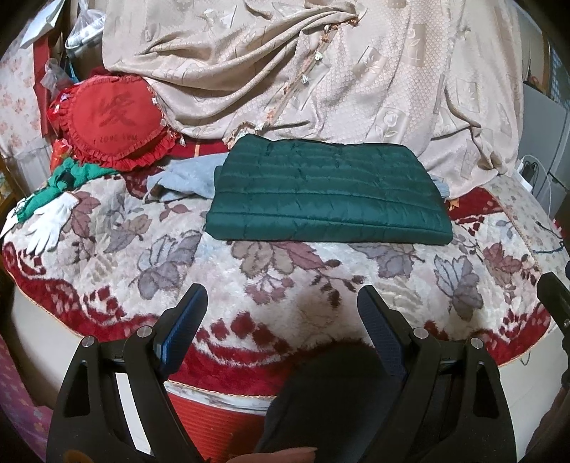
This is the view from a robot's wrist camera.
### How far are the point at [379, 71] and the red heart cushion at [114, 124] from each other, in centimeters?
Somewhere around 75.4 centimeters.

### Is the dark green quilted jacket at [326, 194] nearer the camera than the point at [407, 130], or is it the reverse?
Going with the dark green quilted jacket at [326, 194].

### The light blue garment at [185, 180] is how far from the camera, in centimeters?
Somewhere near 42.4 centimeters.

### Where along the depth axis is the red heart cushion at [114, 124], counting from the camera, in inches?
Depth: 16.2 inches.

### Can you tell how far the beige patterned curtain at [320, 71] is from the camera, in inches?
Somewhere near 19.1 inches.

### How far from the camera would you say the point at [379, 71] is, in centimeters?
45.4 centimeters from the camera.

